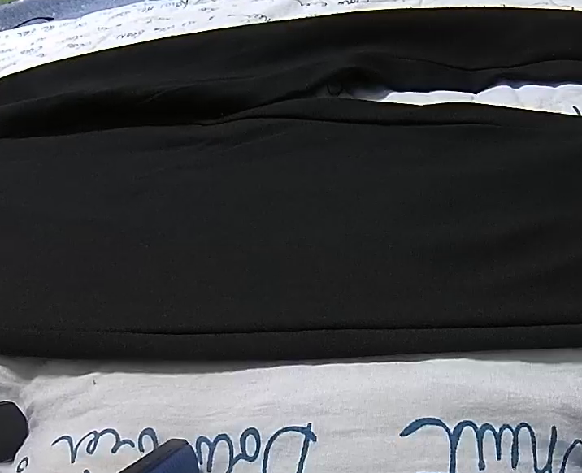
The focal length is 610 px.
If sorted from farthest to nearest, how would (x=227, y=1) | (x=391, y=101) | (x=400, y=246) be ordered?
(x=227, y=1) → (x=391, y=101) → (x=400, y=246)

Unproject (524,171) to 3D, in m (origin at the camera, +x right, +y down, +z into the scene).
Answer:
(0.095, -0.028, 0.238)

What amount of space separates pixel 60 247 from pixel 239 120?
12.5 cm

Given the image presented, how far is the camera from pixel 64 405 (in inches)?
7.15

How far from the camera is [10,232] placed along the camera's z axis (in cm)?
26.9

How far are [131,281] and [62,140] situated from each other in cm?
17.6

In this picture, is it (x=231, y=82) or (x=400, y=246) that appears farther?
(x=231, y=82)

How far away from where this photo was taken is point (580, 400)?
14.5 cm

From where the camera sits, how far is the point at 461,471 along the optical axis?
135 mm

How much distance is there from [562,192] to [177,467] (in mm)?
174

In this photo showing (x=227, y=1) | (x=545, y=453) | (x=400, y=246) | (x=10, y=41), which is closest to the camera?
(x=545, y=453)

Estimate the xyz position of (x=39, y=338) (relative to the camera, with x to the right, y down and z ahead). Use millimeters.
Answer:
(-90, 33, 200)

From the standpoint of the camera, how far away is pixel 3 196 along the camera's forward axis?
30.4cm

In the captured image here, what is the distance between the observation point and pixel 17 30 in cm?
87.5

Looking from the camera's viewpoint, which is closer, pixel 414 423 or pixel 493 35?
pixel 414 423

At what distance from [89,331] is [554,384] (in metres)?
0.15

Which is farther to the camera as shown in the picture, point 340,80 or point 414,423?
point 340,80

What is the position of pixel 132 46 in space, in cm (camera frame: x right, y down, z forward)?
(-12.3, -14.4, 43.6)

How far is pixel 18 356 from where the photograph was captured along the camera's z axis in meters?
0.20

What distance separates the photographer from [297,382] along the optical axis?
167mm

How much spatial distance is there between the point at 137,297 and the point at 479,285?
116mm

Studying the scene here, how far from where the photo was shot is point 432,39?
353 mm

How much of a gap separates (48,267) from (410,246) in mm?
144
